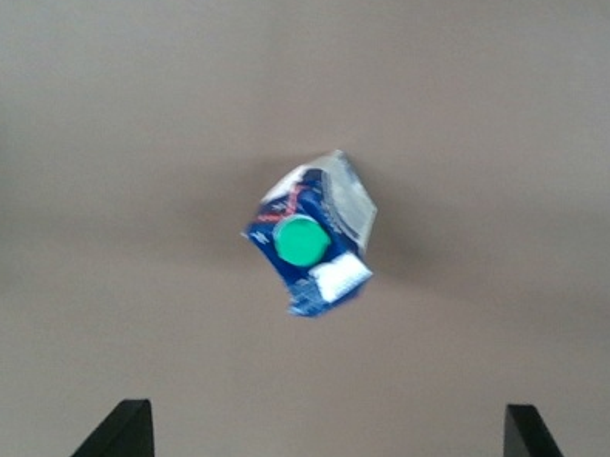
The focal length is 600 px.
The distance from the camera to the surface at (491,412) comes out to 0.631m.
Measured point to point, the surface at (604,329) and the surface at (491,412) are 0.149m apart.
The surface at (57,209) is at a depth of 0.628m.
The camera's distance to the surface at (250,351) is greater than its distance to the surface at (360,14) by 0.101m.
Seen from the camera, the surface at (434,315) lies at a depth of 0.610m.
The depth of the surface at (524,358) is 0.610m.
